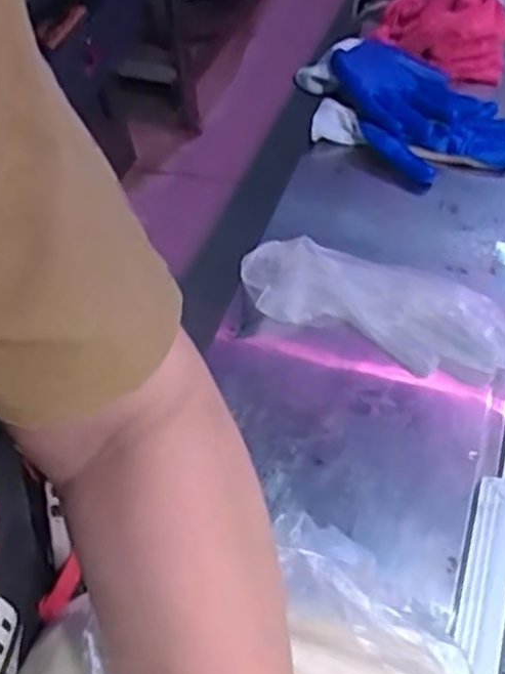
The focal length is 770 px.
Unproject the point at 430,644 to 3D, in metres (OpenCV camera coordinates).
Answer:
(0.093, 0.161, 0.383)

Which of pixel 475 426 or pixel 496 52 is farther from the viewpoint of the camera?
pixel 496 52

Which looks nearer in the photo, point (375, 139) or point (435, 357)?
point (435, 357)

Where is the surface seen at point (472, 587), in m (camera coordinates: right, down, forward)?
(0.150, 0.171, 0.502)

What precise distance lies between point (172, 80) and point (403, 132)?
1.55m

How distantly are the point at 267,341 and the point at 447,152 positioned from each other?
0.31 meters

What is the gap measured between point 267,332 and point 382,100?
314 millimetres

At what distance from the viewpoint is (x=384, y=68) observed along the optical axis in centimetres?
84.3

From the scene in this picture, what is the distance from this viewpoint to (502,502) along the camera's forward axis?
535mm

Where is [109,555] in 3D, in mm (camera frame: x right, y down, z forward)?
(-57, 87, 303)

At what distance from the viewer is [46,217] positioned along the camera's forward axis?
0.24 metres

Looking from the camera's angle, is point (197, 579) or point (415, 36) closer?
point (197, 579)

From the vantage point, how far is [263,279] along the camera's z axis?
686 millimetres

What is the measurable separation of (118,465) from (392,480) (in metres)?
0.29

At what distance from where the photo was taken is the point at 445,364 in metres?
0.62

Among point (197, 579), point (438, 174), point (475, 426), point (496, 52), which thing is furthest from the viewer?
point (496, 52)

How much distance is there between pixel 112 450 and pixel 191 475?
0.110 ft

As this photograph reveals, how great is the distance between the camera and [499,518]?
52.9 centimetres

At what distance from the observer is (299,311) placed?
661mm

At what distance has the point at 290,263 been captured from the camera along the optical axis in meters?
0.70

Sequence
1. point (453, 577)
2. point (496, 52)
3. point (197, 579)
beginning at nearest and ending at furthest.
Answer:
point (197, 579) < point (453, 577) < point (496, 52)

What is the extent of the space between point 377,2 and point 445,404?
0.62m

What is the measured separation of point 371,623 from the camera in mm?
378
